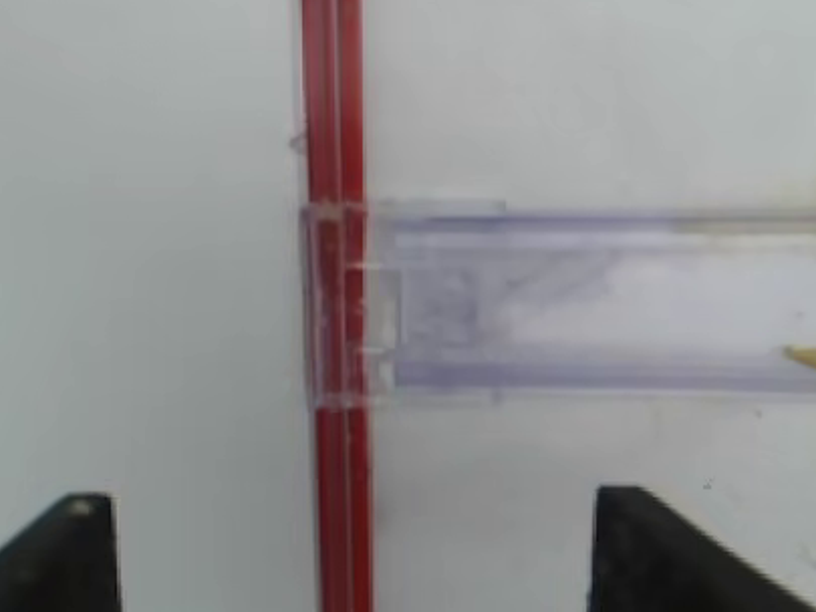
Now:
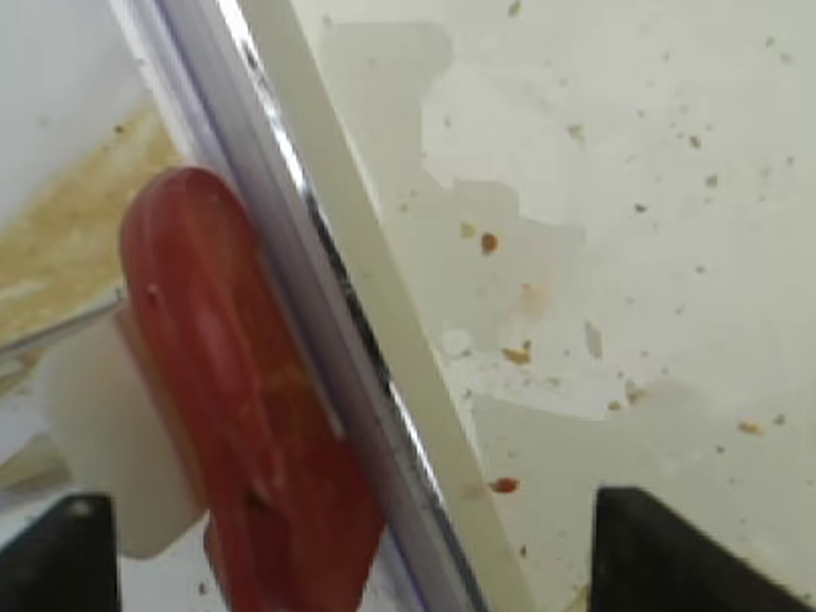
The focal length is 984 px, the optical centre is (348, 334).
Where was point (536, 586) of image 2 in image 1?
out of view
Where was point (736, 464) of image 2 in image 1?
out of view
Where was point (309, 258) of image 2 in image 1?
out of view
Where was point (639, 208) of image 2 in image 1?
out of view
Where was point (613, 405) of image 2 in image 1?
out of view
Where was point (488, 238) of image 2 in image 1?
out of view
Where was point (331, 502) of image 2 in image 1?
out of view
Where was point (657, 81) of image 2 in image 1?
out of view
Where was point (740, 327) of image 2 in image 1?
out of view
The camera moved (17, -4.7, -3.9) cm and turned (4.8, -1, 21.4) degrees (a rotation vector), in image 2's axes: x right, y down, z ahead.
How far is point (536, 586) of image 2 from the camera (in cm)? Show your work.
Same point in image 1: out of view, so can't triangulate
Estimated depth ~ 22.4 cm
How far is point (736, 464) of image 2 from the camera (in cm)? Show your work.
Same point in image 1: out of view, so can't triangulate
Estimated depth ~ 21.5 cm
